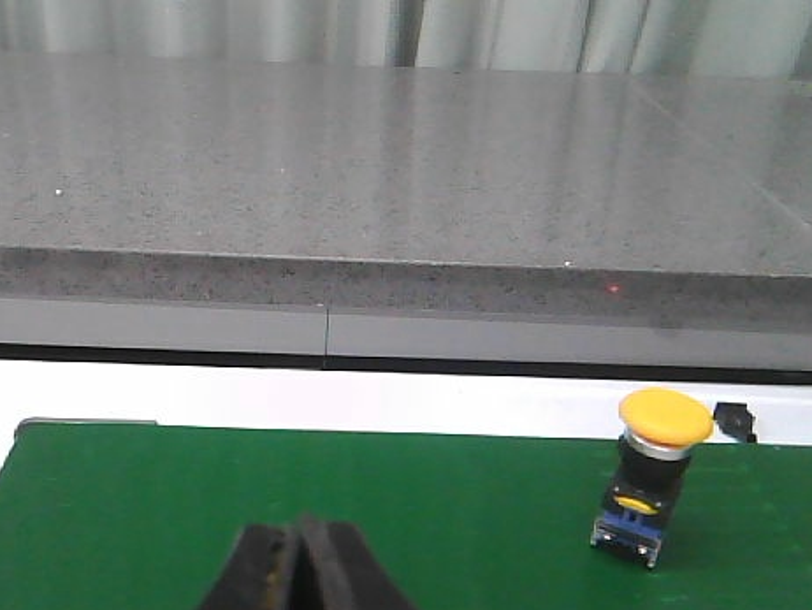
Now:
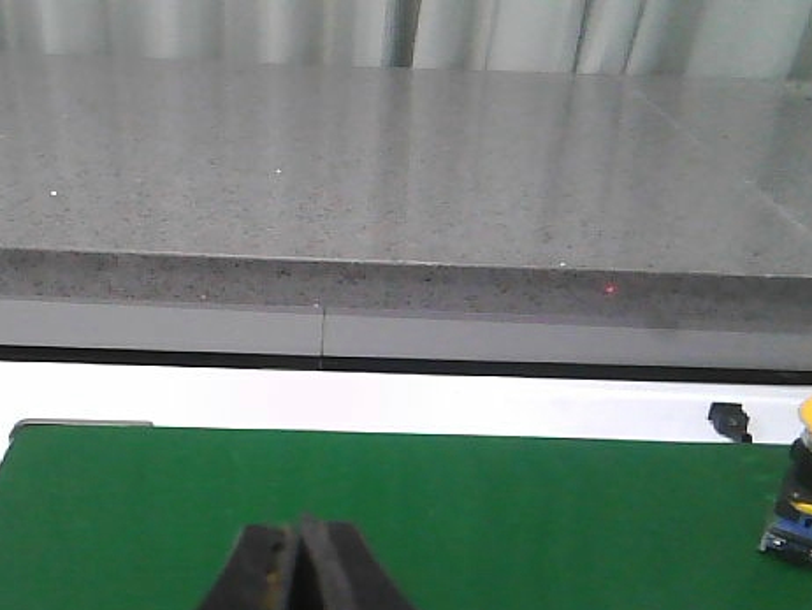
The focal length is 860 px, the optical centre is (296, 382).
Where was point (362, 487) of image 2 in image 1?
[366, 487]
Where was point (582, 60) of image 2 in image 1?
[586, 59]
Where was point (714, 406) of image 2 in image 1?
[719, 406]
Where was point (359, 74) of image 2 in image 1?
[362, 73]
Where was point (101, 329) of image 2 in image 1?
[104, 328]
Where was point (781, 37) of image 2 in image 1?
[785, 37]
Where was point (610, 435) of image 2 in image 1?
[614, 434]
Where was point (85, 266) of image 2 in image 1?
[88, 265]
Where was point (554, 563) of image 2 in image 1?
[559, 563]
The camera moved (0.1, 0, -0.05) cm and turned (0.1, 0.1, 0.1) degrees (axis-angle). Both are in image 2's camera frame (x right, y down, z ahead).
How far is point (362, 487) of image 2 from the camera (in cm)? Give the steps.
In image 1: (366, 487)
Lens distortion: small
Without the rotation = (366, 487) rotated by (-0.1, -0.1, -0.1) degrees = (365, 488)
Disparity in x = 365 - 362 = 3 px, too small to triangulate
Depth by eye ≈ 44.5 cm
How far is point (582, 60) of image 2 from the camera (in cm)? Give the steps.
In image 1: (586, 59)
Lens distortion: small
Without the rotation = (586, 59) rotated by (-0.1, -0.1, -0.1) degrees = (584, 60)
Disparity in x = 584 - 582 = 2 px, too small to triangulate
Depth by eye ≈ 113.9 cm
